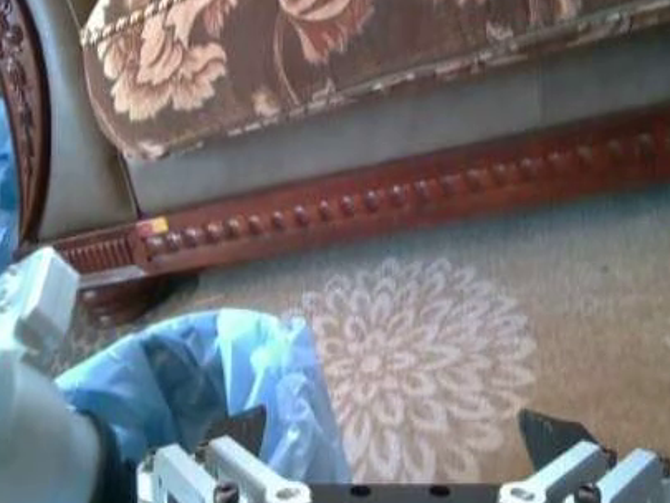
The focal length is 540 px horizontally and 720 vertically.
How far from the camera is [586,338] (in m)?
0.68

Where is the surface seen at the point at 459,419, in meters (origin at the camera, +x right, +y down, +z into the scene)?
(0.151, 0.152, 0.647)

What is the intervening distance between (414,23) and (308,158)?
0.836 feet

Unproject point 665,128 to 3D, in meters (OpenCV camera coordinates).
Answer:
(0.459, -0.128, 0.721)

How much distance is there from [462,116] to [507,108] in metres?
0.06

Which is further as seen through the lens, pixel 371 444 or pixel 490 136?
pixel 490 136

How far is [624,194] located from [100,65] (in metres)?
0.84

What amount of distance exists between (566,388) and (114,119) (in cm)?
67.7

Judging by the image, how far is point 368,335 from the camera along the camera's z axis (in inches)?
32.45

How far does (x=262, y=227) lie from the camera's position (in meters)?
0.89

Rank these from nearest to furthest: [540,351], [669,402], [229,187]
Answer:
[669,402], [540,351], [229,187]

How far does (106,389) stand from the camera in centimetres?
40.9

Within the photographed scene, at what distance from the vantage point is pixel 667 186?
0.85 metres

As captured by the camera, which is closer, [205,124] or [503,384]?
[503,384]

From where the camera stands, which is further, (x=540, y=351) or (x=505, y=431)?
(x=540, y=351)

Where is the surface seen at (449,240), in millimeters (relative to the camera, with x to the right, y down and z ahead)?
(202, -15, 942)

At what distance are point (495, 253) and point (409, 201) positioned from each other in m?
0.17

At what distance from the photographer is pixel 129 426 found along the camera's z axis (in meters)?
0.41

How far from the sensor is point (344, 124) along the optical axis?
0.82 metres

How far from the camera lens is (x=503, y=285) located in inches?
31.83

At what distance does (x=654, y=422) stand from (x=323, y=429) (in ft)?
1.43

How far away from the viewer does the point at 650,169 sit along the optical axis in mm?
738

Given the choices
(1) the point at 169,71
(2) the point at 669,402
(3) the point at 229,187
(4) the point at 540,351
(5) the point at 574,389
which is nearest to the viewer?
(2) the point at 669,402
